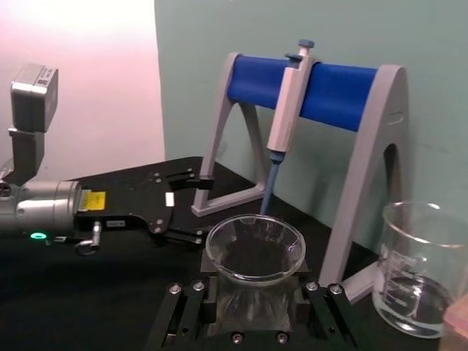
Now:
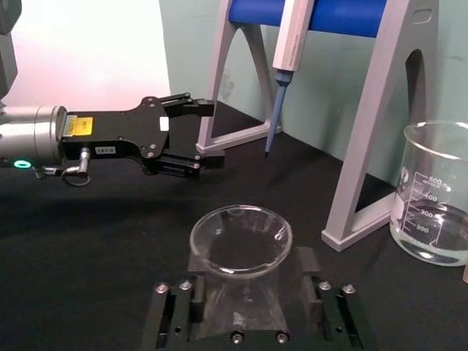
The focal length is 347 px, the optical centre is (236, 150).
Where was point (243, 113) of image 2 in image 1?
[236, 174]
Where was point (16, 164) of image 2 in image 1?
[32, 236]
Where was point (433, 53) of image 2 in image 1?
[406, 145]
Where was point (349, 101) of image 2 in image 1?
[334, 173]
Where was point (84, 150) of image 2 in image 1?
[97, 224]
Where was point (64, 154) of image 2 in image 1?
[77, 227]
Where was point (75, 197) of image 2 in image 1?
[76, 259]
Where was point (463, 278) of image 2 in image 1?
[438, 350]
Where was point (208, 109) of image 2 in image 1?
[208, 183]
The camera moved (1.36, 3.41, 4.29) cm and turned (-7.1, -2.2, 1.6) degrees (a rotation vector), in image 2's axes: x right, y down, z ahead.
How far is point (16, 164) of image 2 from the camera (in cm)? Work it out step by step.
Same point in image 1: (32, 236)
Lens distortion: small
Without the rotation = (32, 236) rotated by (7.1, 2.2, -1.6) degrees = (56, 195)
Shift in x = 56 - 16 = 40 px
Pixels from centre = 56 - 236 = -180 px
Depth = (focal length · move right - pixels from centre · move ahead) / shift = (347 · 1.36 - (-180) · 4.29) / 40 = (471.92 - (-772.2)) / 40 = 1244.12 / 40 = 31.1 cm
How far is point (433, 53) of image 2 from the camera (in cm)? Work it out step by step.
Same point in image 1: (406, 145)
Lens distortion: small
Without the rotation = (406, 145) rotated by (7.1, 2.2, -1.6) degrees = (424, 96)
Shift in y = 96 - 53 = 43 px
Pixels from centre = 96 - 150 = -54 px
Depth = (focal length · move down - pixels from centre · move ahead) / shift = (347 · 3.41 - (-54) · 4.29) / 43 = (1183.27 - (-231.66)) / 43 = 1414.93 / 43 = 32.9 cm
